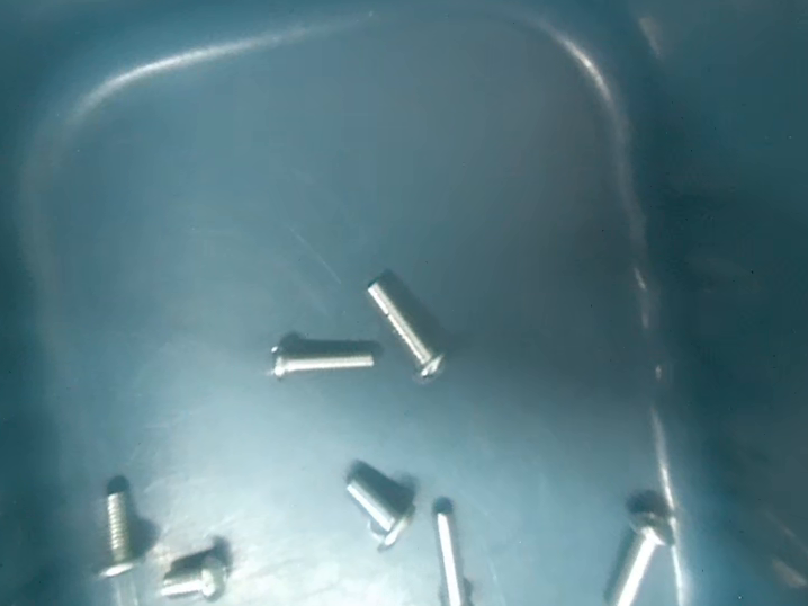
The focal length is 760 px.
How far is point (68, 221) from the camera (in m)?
0.17
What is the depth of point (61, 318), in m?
0.17
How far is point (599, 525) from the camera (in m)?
0.17
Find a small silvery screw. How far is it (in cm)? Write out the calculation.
Location: (411, 324)
Opposite edges: (380, 276), (437, 372)
Size in the image = sqrt((437 - 380)^2 + (372 - 276)^2) = 112 px
True size: about 2.4 cm
Distance = focal length * true size / size in the image = 760 * 2.4 / 112 = 16.3 cm
